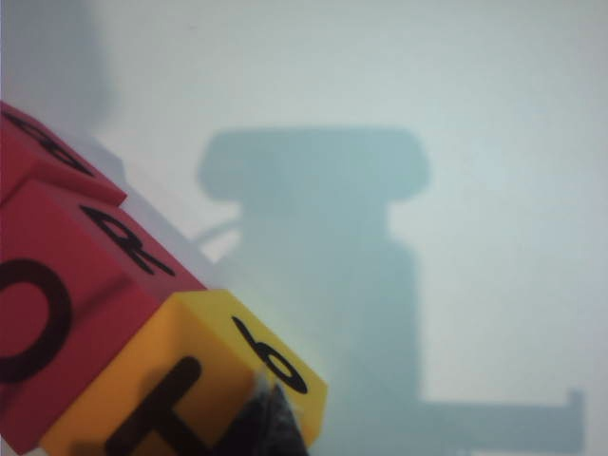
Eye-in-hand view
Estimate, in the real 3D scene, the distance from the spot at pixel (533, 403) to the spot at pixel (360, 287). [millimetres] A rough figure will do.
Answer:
Best guess: 67mm.
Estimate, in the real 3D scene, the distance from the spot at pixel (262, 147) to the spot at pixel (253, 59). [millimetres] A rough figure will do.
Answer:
Best guess: 36mm.
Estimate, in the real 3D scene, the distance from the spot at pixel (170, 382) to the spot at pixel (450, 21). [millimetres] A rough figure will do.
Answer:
Best guess: 155mm.
